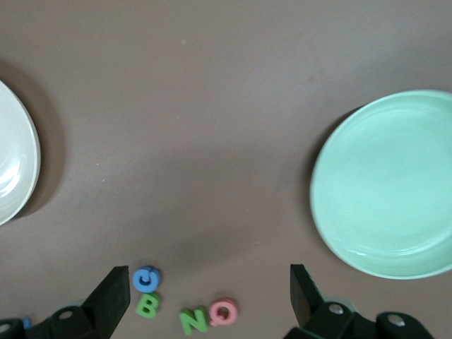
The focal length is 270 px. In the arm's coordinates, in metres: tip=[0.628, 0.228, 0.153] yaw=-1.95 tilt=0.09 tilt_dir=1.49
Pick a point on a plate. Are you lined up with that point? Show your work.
Plate: at (382, 180)
Where the gripper would land: (229, 202)
Gap right in the picture: about 0.170 m
Gap up in the picture: about 0.027 m
Picture right, in the arm's axes = (cos(yaw), sin(yaw)) = (cos(-1.95), sin(-1.95)) = (-0.370, -0.929)
Picture up, in the arm's axes = (-sin(yaw), cos(yaw)) = (0.929, -0.370)
Move = gap right * picture right + gap up * picture up = 0.170 * (-0.370, -0.929) + 0.027 * (0.929, -0.370) = (-0.038, -0.168) m
Target = tip + move = (0.628, 0.228) + (-0.038, -0.168) = (0.590, 0.060) m
Length of the move = sqrt((-0.038)^2 + (-0.168)^2) = 0.172 m
Lined up (within 0.02 m)? 0.172 >= 0.02, so no
